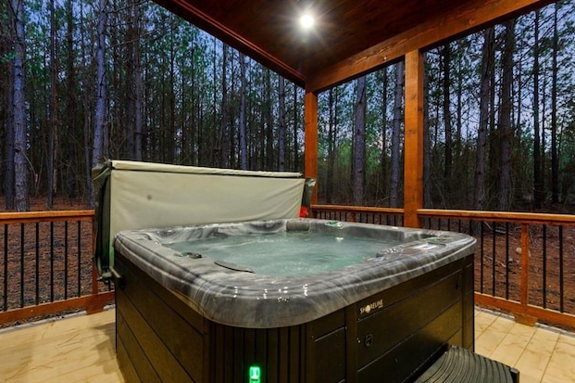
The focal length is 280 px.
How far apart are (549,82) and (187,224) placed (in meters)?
13.0

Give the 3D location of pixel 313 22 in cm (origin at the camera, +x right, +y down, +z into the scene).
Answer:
(25, -164, 275)

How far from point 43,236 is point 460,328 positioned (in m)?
8.96

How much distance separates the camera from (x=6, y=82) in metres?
8.88

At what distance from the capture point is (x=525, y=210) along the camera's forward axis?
9429 mm

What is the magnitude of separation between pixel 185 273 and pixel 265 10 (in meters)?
2.64

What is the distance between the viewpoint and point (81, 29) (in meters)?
9.75

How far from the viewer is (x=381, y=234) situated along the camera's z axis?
86.4 inches

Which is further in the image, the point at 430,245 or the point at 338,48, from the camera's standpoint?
the point at 338,48

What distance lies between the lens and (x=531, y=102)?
10120 millimetres

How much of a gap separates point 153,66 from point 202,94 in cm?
247

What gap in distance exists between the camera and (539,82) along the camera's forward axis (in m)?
9.70

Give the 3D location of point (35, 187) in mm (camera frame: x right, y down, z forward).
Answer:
(-11583, -169, 12870)

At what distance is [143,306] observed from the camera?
1.21 metres

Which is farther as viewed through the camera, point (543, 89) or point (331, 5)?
point (543, 89)

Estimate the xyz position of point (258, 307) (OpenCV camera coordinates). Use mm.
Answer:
(-66, 265, 645)

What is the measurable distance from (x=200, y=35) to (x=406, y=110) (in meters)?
12.3

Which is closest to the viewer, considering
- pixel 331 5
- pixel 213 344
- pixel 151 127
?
pixel 213 344

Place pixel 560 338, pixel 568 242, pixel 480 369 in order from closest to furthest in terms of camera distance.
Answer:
pixel 480 369 < pixel 560 338 < pixel 568 242

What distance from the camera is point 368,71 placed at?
3.19m

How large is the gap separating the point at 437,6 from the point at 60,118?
1494 cm

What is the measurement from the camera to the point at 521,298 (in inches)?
91.0
